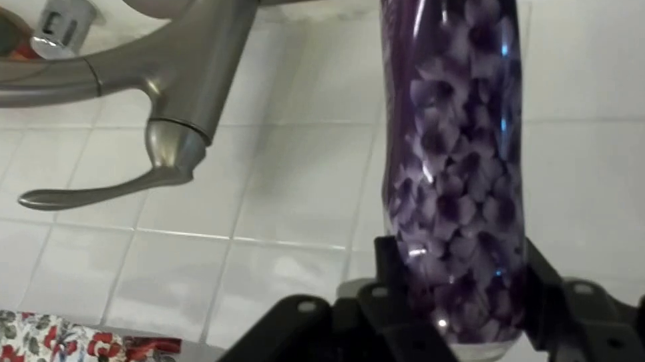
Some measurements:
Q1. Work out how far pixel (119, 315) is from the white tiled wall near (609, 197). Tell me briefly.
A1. It comes to 0.40 meters.

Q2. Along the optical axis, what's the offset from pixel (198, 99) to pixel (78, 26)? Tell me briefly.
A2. It's 0.14 meters deeper.

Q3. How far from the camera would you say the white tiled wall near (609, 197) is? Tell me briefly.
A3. Approximately 0.30 meters.

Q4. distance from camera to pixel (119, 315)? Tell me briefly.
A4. The camera is 0.44 meters from pixel (119, 315).

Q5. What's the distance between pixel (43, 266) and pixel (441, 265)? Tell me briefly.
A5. Roughly 0.48 meters.

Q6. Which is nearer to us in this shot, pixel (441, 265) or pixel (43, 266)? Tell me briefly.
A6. Pixel (441, 265) is closer.

